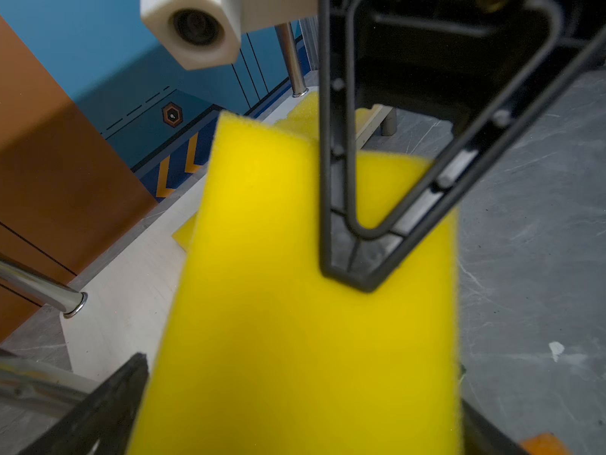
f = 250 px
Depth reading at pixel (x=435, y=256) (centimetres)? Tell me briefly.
7.0 centimeters.

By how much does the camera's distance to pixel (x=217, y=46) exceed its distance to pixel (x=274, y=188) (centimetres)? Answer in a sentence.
I'd say 4.0 centimeters.

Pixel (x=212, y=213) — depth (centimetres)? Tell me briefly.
About 6.3 centimeters.

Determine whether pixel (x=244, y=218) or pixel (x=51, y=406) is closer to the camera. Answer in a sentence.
The closer one is pixel (x=244, y=218).

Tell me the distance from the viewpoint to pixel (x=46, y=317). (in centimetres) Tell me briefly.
37.9 centimeters or so.

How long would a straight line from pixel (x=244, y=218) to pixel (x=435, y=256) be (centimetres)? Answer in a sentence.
I get 5.0 centimeters.

